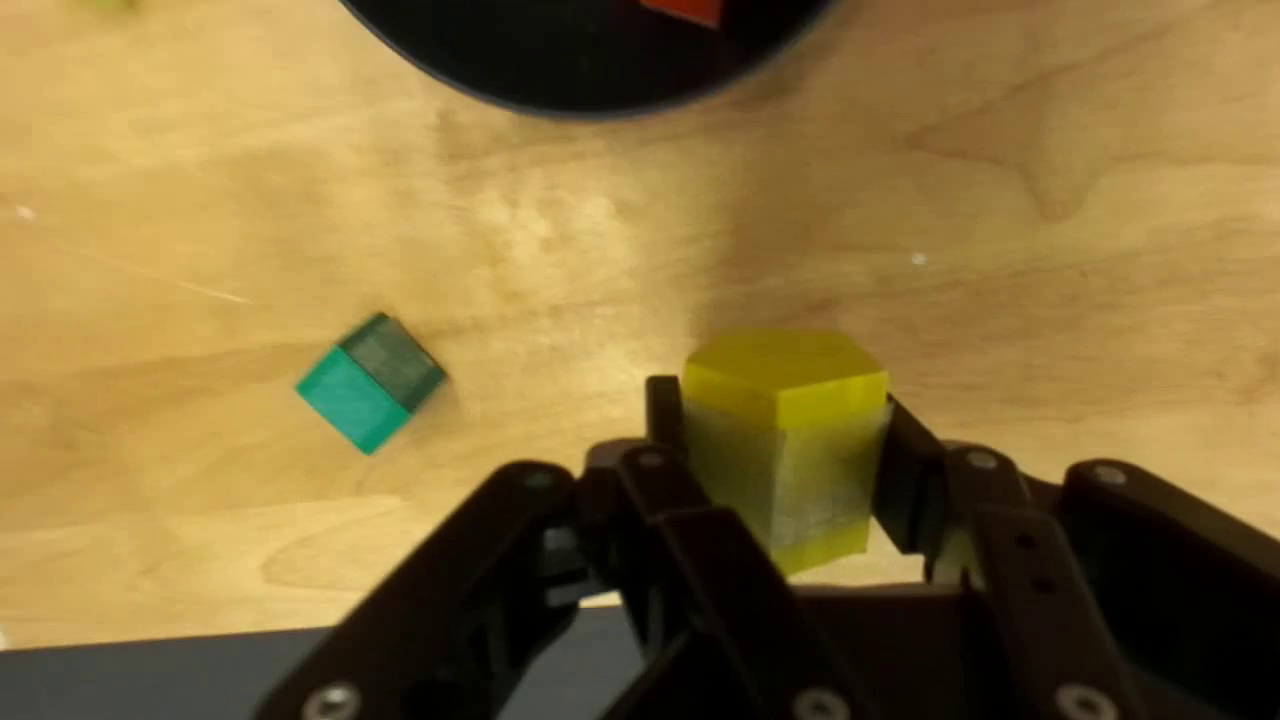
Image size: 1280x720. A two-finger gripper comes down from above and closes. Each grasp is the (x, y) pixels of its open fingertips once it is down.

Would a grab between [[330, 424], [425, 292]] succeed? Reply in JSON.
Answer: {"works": true}

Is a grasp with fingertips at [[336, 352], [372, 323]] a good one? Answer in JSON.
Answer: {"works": false, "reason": "too_narrow"}

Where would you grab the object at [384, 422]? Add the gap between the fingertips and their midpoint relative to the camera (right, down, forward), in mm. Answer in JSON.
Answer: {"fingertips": [[329, 315], [436, 425]], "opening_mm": 60, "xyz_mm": [-104, 3, 294]}

